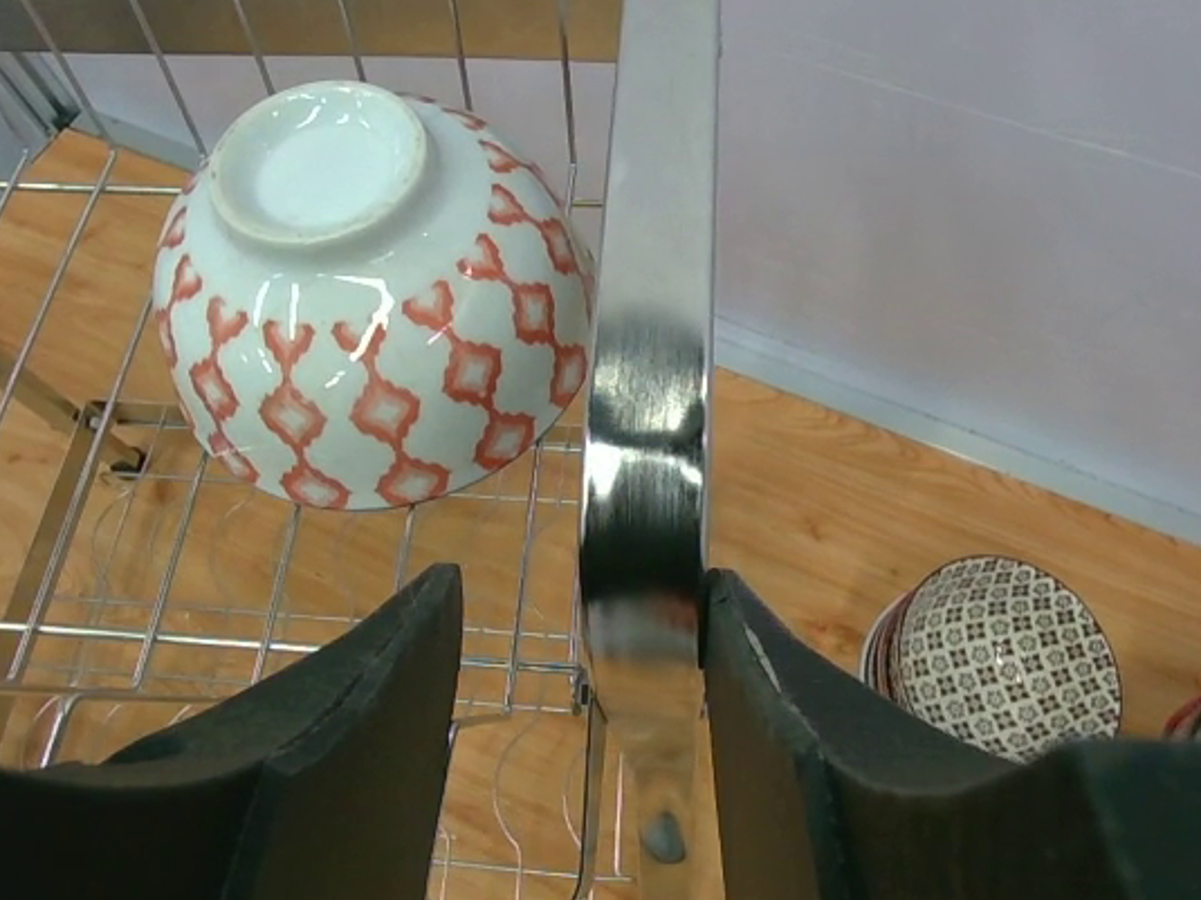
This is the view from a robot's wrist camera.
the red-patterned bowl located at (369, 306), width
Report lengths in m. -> 0.098 metres
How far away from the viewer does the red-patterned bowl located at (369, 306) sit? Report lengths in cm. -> 18.3 centimetres
